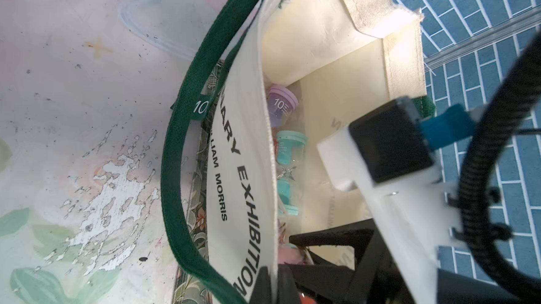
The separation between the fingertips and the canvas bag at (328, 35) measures 0.187 meters.
